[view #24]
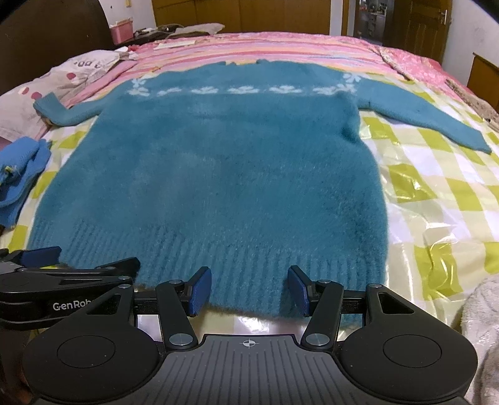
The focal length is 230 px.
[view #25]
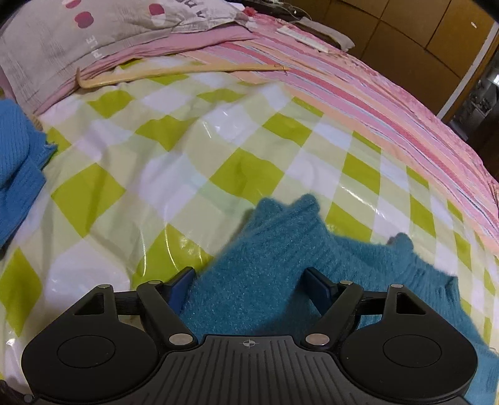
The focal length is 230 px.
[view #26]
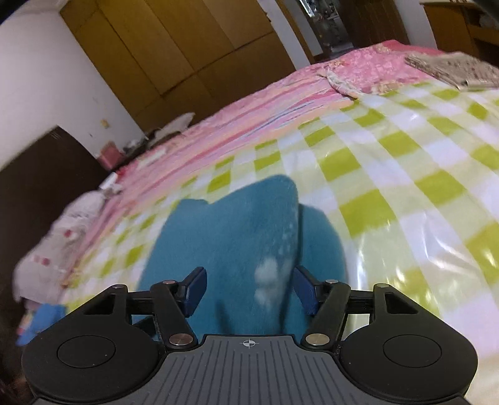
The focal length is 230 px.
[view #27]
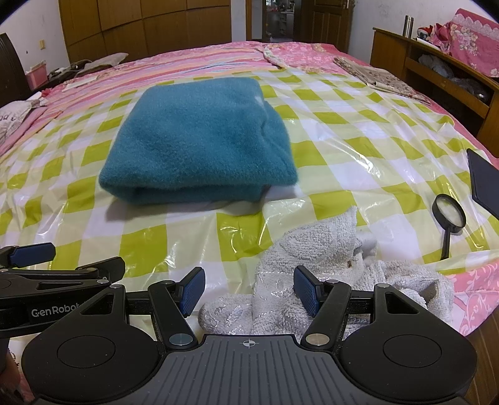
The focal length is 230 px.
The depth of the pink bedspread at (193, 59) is 78.4cm.
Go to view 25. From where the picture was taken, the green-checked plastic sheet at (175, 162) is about 19.1cm away.
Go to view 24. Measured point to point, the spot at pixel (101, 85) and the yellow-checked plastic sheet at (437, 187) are 92.8cm apart.
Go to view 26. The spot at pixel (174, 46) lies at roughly 164.5cm from the camera.
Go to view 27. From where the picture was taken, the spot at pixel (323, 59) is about 82.1cm away.
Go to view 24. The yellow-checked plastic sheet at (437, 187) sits 21.4cm from the camera.
